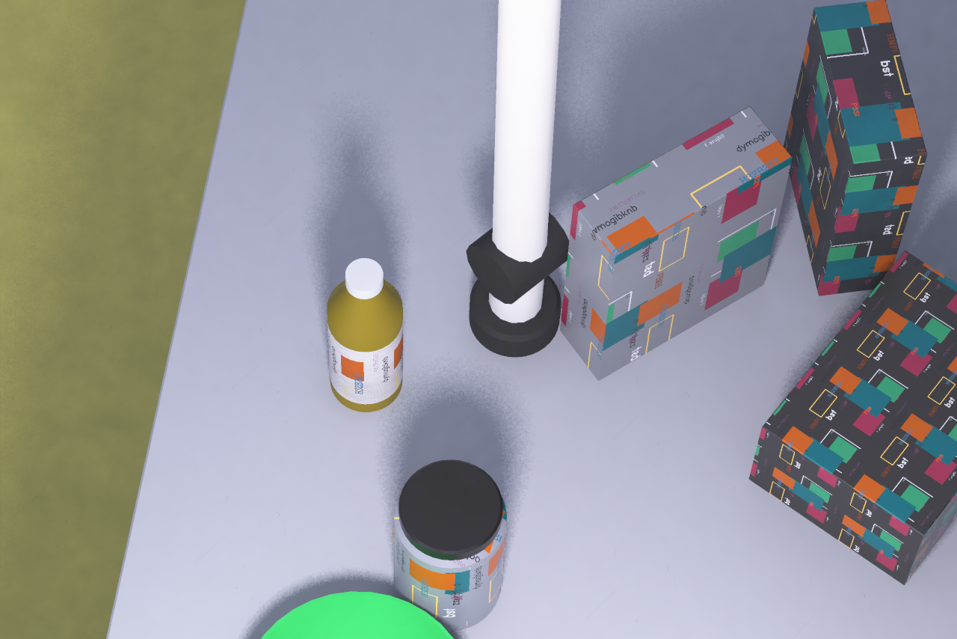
How far is the bottle at column 365, row 338 from where the picture was taken in meters? Return JSON.
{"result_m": 2.28}

The box at column 673, row 242: more than 1 m from the lens or not? Return JSON.
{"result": true}

Estimate, in the real 3D scene, the distance from point column 912, row 560 to the box at column 673, row 242. Answer in meters. Return JSON.
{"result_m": 0.32}

depth of point column 632, row 332
Answer in meters. Return JSON.
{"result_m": 2.37}

Based on this photo, what's the distance between the bottle at column 365, row 338 and the jar at column 450, row 542 in meters? Return JSON.
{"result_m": 0.20}

What's the 3D distance point column 632, row 332 to point column 881, row 16 in meters? Return JSON.
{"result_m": 0.33}

Is point column 881, row 16 out past 6 m from the camera? Return JSON.
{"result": false}

